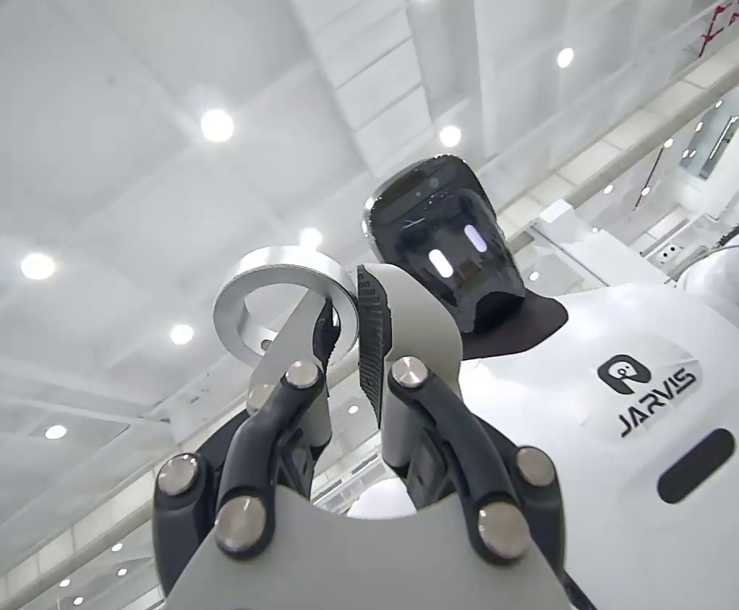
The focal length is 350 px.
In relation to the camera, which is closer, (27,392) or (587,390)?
(587,390)

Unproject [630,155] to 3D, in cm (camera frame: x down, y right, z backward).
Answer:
(-189.4, 329.8, -410.5)

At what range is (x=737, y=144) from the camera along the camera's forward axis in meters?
4.186

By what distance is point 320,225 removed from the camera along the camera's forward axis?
12.112ft

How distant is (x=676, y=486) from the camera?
223 mm

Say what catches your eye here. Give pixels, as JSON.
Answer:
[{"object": "large metal ring", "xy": [278, 259]}]

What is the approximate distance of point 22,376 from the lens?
10.476ft

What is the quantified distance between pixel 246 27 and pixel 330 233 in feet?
6.499

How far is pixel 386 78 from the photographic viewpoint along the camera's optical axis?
283.9cm

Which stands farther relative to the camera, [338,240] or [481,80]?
[338,240]

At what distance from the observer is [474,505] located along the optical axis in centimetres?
6.1

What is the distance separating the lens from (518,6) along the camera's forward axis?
9.230 ft

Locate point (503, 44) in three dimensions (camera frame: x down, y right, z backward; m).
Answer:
(-2.425, 1.235, -3.027)

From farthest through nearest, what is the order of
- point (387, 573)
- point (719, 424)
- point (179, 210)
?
point (179, 210) → point (719, 424) → point (387, 573)

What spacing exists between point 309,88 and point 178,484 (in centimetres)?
317.4

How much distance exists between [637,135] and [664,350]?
17.759 ft

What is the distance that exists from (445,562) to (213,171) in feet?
10.801

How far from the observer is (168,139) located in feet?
8.369
